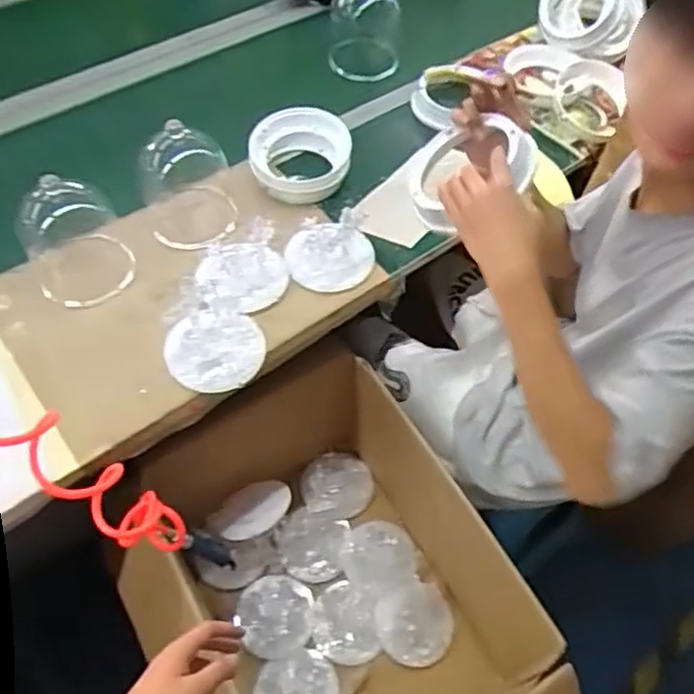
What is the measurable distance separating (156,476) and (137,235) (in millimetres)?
376

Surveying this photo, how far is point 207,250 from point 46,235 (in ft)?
0.741

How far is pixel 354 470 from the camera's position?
1.251m

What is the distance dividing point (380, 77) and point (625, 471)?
3.009ft

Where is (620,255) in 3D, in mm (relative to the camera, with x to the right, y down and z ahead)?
(325, -109, 803)

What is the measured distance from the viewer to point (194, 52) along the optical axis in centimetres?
133.5

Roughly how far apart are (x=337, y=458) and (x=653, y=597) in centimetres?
77.7

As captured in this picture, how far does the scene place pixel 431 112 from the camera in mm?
1255

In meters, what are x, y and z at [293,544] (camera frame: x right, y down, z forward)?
(-0.097, 0.354, 1.210)

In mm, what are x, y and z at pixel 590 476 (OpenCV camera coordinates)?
(255, 136, 708)

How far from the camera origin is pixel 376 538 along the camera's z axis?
3.997ft

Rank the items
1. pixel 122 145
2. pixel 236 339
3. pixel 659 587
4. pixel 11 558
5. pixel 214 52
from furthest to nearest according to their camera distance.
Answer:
1. pixel 11 558
2. pixel 659 587
3. pixel 214 52
4. pixel 122 145
5. pixel 236 339

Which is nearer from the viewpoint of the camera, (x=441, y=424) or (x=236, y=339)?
(x=236, y=339)

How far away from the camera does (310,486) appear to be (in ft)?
4.027

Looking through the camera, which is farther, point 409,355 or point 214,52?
point 214,52

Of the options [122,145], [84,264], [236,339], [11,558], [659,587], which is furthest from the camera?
[11,558]

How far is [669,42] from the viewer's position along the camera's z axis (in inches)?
23.33

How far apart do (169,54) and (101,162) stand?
0.287 metres

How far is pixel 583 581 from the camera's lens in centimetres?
141.0

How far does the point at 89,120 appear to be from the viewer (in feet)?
4.029

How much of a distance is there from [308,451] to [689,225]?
90.5 centimetres

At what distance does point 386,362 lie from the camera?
1.124m

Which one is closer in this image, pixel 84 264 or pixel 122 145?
pixel 84 264
